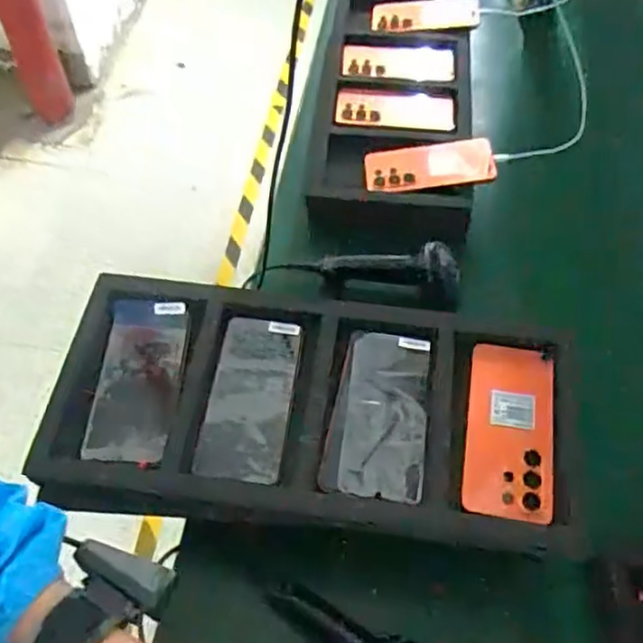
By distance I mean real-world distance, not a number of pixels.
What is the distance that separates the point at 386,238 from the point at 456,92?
0.972 ft

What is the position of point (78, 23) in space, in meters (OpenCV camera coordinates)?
(-0.768, -0.942, 2.095)

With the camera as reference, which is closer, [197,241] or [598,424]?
[598,424]

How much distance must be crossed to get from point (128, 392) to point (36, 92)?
1562mm

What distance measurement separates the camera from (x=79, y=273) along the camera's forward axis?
183.7 cm

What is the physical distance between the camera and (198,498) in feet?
1.967

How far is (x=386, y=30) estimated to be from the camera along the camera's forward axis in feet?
3.611

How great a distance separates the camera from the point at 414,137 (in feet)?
3.118

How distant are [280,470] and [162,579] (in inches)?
6.30

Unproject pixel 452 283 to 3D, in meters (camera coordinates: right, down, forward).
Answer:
(0.165, -0.048, 0.835)

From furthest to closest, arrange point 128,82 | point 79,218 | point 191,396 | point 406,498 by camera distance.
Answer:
1. point 128,82
2. point 79,218
3. point 191,396
4. point 406,498

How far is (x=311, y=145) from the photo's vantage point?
0.961 meters

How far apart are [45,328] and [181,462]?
1.289 meters

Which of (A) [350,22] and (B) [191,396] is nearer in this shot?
(B) [191,396]

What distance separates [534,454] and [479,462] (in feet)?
0.158

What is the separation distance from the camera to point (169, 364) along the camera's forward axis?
0.650 m

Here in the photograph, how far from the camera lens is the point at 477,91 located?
3.686 ft

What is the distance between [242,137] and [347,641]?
1.706 metres

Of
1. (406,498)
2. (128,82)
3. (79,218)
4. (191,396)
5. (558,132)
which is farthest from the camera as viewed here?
(128,82)

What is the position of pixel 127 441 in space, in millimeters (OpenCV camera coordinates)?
(-176, 109, 603)

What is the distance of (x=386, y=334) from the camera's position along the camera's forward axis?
662mm

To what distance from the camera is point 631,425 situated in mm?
828

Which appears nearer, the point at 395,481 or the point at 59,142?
the point at 395,481
